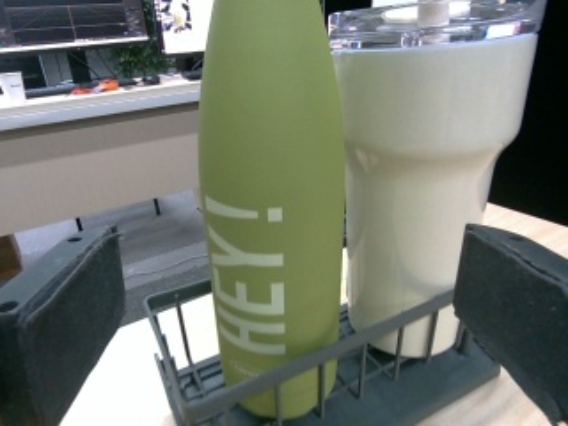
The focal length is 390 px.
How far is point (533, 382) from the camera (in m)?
0.074
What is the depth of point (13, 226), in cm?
134.1
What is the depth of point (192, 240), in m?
1.896
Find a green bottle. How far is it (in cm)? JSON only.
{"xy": [274, 203], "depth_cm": 15.9}
